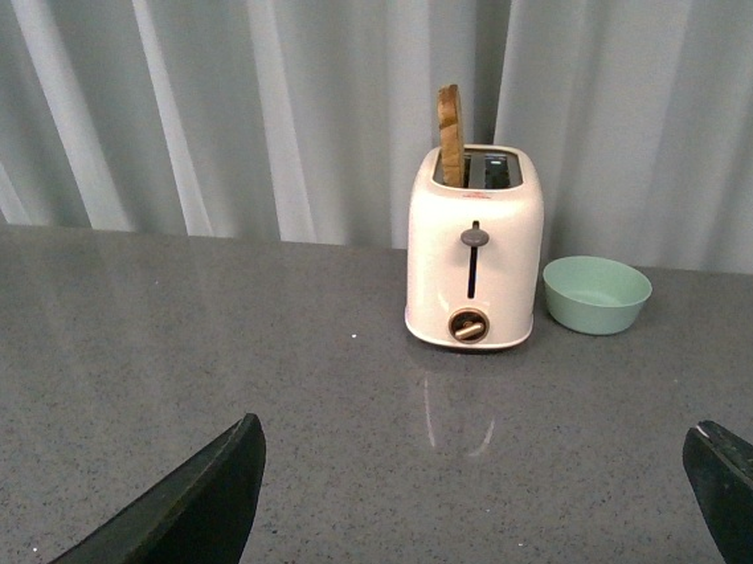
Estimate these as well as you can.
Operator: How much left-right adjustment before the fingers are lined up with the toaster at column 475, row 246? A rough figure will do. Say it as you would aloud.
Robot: right: four centimetres
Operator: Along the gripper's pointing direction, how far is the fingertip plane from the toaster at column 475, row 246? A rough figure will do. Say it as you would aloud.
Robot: thirty-five centimetres
